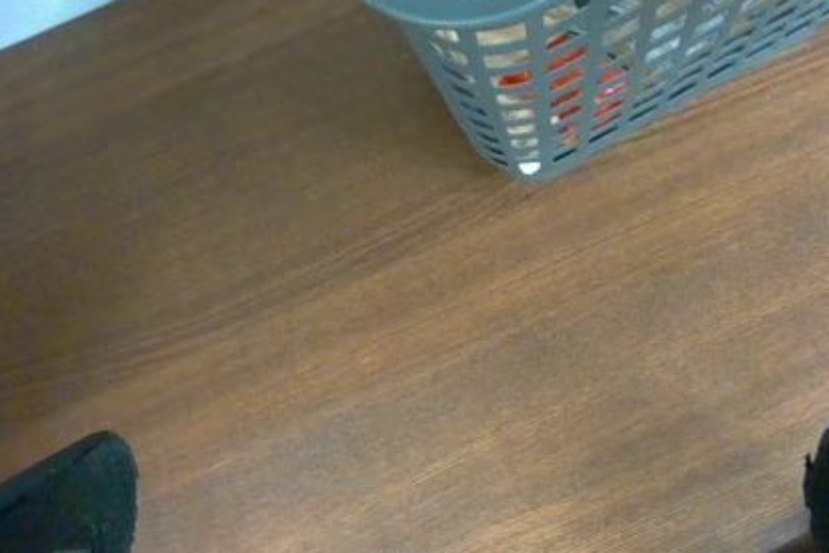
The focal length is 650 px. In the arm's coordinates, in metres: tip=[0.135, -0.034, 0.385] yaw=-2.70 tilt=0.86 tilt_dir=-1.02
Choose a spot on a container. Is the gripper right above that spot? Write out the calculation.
Container: pixel (565, 55)
Spot straight below the gripper: (564, 498)
Gap right in the image ~ 0.014 m
Gap up in the image ~ 0.229 m
Image right, in the arm's axes = (cos(yaw), sin(yaw)) = (cos(-2.70), sin(-2.70)) = (-0.904, -0.427)
Image up, in the arm's axes = (-sin(yaw), cos(yaw)) = (0.427, -0.904)
Move = gap right * image right + gap up * image up = 0.014 * (-0.904, -0.427) + 0.229 * (0.427, -0.904) = (0.085, -0.213) m
Target = tip + move = (0.135, -0.034) + (0.085, -0.213) = (0.220, -0.247) m
Length of the move = sqrt(0.085**2 + (-0.213)**2) = 0.229 m
Lined up (within 0.02 m)? 0.229 >= 0.02, so no
